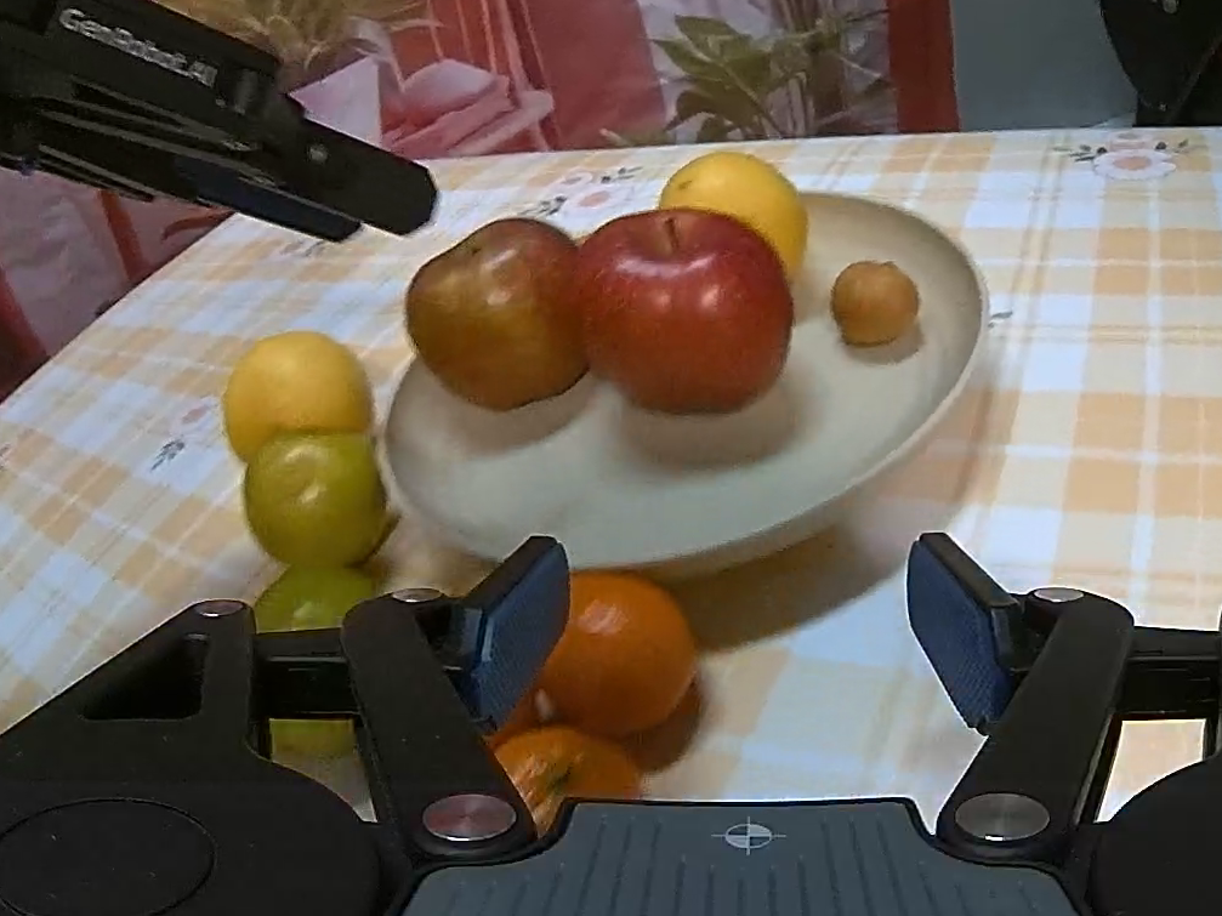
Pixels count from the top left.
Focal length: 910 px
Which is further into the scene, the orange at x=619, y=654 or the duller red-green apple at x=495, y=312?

The duller red-green apple is the more distant one.

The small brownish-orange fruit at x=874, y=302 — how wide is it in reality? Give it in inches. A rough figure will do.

About 1 in, judging by the image.

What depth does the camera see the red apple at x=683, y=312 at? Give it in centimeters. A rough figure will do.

Somewhere near 25 cm.

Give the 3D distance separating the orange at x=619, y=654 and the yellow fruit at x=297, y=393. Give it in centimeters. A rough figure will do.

Just about 16 cm.

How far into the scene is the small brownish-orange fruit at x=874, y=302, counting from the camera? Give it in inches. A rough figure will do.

Around 11 in.

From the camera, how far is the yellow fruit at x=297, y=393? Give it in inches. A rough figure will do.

It's roughly 11 in from the lens.

